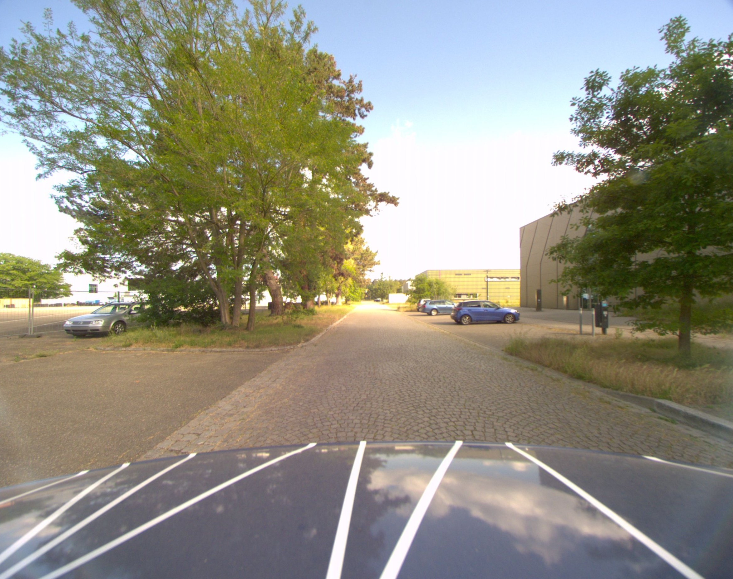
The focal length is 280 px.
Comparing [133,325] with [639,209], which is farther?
[133,325]

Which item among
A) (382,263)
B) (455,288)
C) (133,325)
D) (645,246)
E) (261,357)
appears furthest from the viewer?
(455,288)

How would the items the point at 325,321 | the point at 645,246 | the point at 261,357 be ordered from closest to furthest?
the point at 645,246 → the point at 261,357 → the point at 325,321

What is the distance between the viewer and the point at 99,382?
5.71 metres

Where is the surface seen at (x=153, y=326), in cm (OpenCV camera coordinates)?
(-822, 144, 1079)

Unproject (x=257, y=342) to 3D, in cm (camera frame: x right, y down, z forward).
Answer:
(-365, 180, 937)

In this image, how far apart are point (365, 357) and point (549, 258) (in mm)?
5302

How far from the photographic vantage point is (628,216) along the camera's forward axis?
614 centimetres

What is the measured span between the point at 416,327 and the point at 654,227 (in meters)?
11.9

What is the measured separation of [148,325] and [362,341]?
31.2 feet

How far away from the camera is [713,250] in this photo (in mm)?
4847

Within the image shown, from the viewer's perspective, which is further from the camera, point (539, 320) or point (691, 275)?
point (539, 320)

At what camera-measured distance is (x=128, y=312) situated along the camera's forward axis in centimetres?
1247

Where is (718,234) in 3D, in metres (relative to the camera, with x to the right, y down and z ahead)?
(5.77, -0.88, 4.75)

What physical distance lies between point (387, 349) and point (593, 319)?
324 inches

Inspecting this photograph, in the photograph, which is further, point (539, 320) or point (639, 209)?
point (539, 320)

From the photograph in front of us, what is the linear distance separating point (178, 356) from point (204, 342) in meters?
1.02

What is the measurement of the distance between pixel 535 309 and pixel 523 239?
10.4 meters

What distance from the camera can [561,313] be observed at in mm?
23760

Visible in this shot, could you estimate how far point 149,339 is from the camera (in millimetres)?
9289

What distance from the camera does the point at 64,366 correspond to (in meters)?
7.23

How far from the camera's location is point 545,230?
101 feet

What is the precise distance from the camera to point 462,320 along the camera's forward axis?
17009 mm
